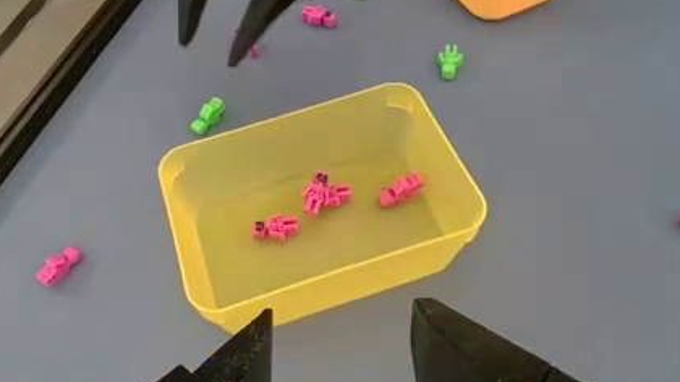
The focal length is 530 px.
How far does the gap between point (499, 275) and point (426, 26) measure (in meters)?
0.255

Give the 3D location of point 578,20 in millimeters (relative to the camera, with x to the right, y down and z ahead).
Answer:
(212, -152, 508)

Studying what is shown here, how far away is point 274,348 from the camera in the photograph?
33.9 cm

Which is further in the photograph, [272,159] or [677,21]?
[677,21]

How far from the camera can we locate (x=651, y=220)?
1.280 feet

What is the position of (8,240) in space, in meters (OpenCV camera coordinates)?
(-0.263, 0.038, 0.387)

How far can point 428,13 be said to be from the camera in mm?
520

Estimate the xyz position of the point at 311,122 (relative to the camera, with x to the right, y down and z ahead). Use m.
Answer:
(-0.021, -0.048, 0.376)

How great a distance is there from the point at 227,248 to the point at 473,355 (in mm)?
317

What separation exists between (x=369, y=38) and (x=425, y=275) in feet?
0.803

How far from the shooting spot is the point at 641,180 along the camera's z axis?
410mm

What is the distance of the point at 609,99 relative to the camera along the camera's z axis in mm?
454

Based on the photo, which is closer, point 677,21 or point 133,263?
point 133,263

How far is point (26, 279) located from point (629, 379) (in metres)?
0.415

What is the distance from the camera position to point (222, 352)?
0.076m

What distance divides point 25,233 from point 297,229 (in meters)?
0.218

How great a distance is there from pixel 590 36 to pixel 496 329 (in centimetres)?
29.4

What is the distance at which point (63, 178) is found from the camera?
1.374ft

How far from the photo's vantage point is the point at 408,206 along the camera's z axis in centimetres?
39.7

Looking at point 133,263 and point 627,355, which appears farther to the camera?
point 133,263

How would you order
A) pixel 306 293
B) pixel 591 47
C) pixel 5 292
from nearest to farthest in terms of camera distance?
pixel 306 293
pixel 5 292
pixel 591 47

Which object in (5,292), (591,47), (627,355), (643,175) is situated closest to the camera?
(627,355)

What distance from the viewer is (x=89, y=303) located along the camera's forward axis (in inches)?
14.03
